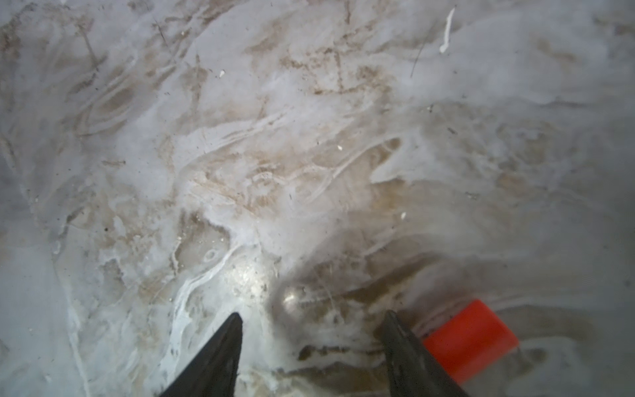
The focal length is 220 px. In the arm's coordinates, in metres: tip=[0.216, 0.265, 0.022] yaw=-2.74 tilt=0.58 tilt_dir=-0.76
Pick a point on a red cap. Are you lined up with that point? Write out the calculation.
Red cap: at (470, 338)
Going straight down, the gripper lands at: (319, 315)
Gap right in the picture ≈ 0.059 m
Gap up in the picture ≈ 0.002 m
Picture right, in the arm's axes = (cos(yaw), sin(yaw)) = (cos(-2.74), sin(-2.74)) = (-0.920, -0.391)
Picture up, in the arm's axes = (-sin(yaw), cos(yaw)) = (0.391, -0.920)
Move = gap right × picture right + gap up × picture up = 0.059 × (-0.920, -0.391) + 0.002 × (0.391, -0.920) = (-0.053, -0.025) m
Goal = tip + move = (0.216, 0.265) + (-0.053, -0.025) = (0.163, 0.240) m
Length of the move = √((-0.053)² + (-0.025)²) = 0.059 m
Lined up (within 0.02 m)? 0.059 ≥ 0.02, so no
